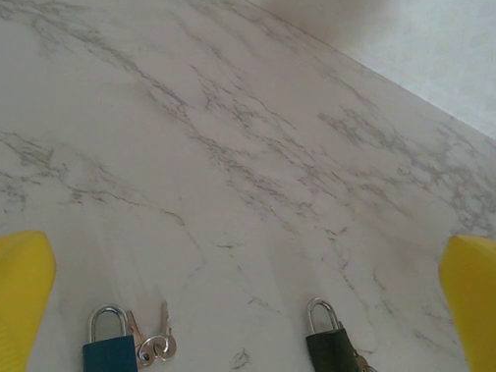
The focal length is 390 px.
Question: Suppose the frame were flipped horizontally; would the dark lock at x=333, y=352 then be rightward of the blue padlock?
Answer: no

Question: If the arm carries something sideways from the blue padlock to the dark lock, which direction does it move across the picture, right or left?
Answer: right

